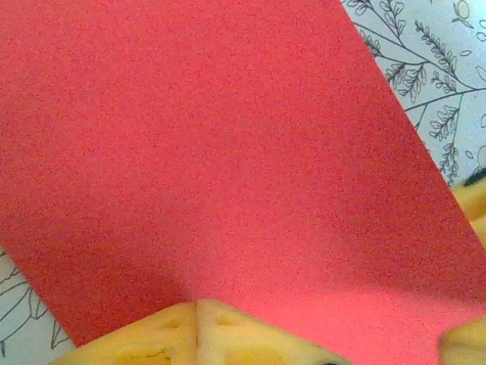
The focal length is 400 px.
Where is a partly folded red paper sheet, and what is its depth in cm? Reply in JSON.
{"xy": [166, 136], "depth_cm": 9.1}
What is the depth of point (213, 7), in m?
0.10
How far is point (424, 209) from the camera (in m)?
0.11
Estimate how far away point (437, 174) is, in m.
0.11
